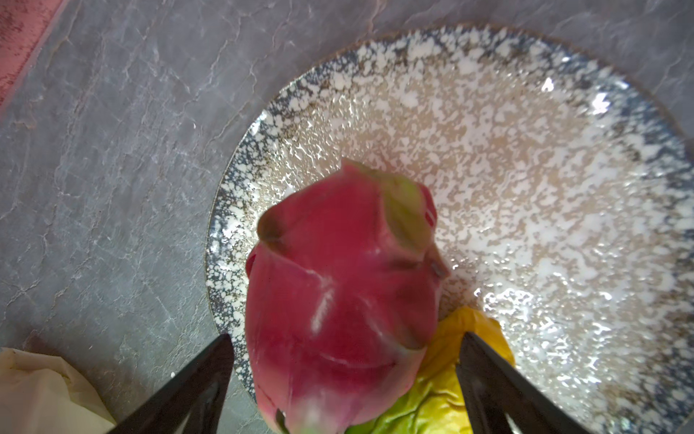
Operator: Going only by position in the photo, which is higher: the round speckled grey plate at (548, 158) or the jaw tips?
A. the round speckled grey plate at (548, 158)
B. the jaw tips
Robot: A
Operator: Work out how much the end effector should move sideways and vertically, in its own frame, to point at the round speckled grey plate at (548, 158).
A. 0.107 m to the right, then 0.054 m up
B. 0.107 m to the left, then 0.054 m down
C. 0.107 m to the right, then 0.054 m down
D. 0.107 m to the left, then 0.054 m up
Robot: A
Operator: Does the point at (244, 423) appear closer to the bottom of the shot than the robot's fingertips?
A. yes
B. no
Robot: A
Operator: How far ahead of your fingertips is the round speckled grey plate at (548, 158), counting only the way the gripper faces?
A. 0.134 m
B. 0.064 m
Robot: B
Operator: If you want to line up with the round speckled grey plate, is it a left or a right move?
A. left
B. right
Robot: B
